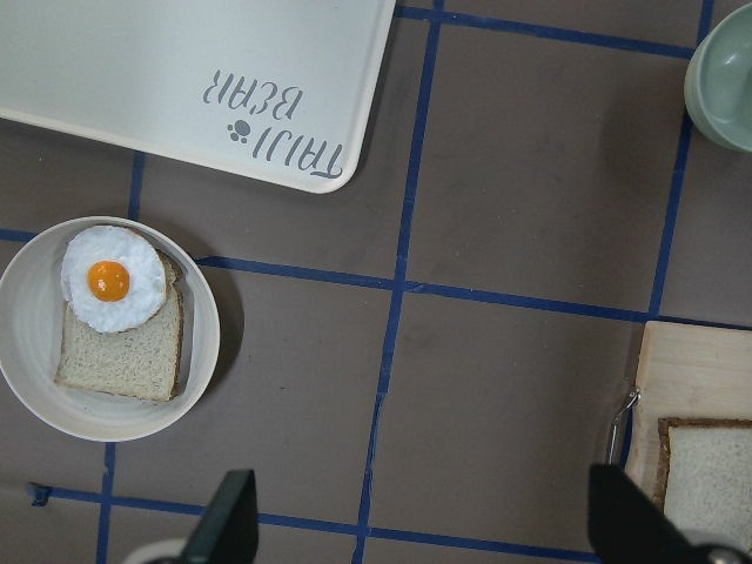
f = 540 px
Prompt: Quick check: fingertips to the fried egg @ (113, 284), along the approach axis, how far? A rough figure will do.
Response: 31 centimeters

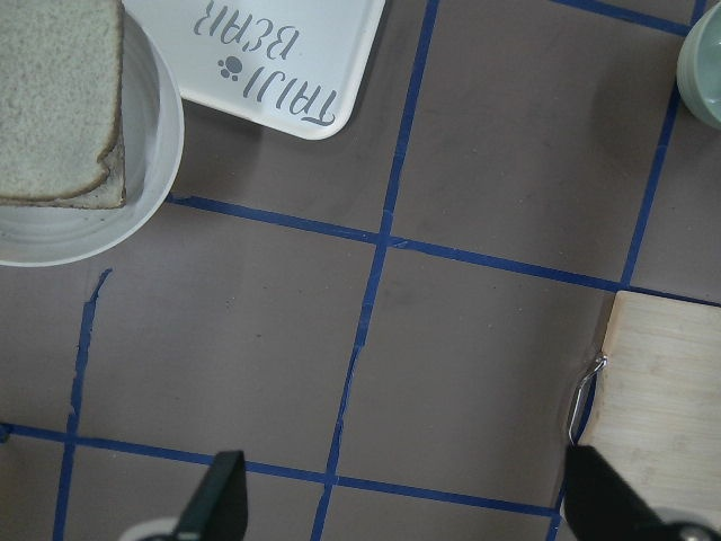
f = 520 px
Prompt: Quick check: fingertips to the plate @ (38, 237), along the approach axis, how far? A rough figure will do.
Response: 24 centimeters

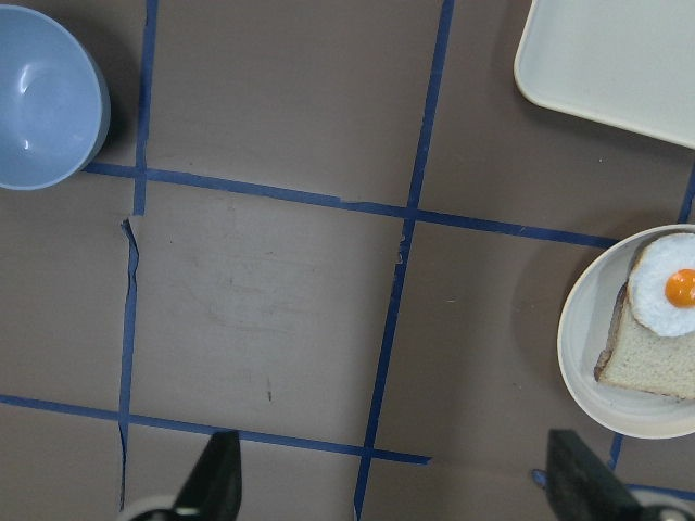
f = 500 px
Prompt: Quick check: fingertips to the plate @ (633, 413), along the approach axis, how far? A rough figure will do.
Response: 30 centimeters

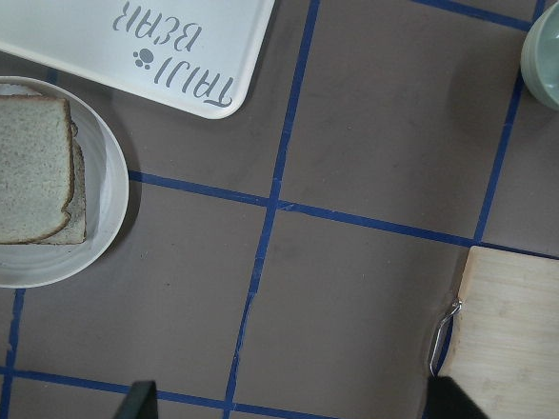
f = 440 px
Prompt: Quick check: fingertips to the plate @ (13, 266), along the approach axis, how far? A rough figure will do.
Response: 29 centimeters

